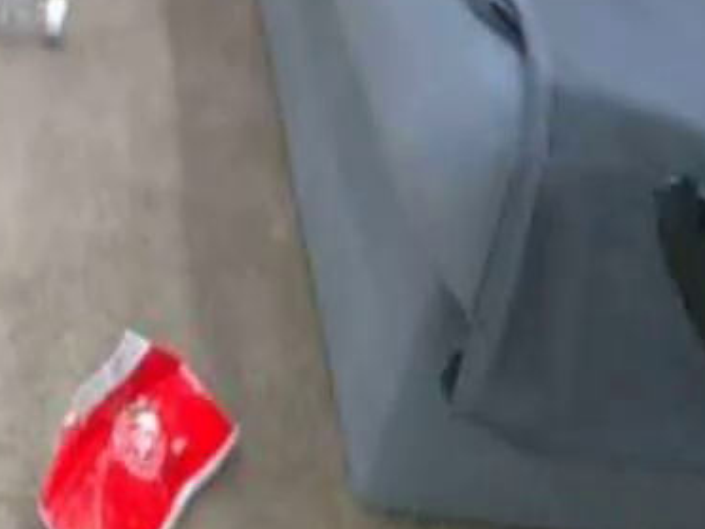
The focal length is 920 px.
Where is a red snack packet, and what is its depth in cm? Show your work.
Pixel: (150, 437)
Endpoints: (61, 431), (179, 513)
Span in pixels = √((179 − 61)² + (513 − 431)²) = 144 px
True span ≈ 9.5 cm
Depth = focal length × true span ÷ span in pixels = 920 × 9.5 ÷ 144 = 60.7 cm
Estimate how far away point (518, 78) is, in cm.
50.2
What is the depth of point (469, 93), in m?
0.521
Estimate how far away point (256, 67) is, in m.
1.063
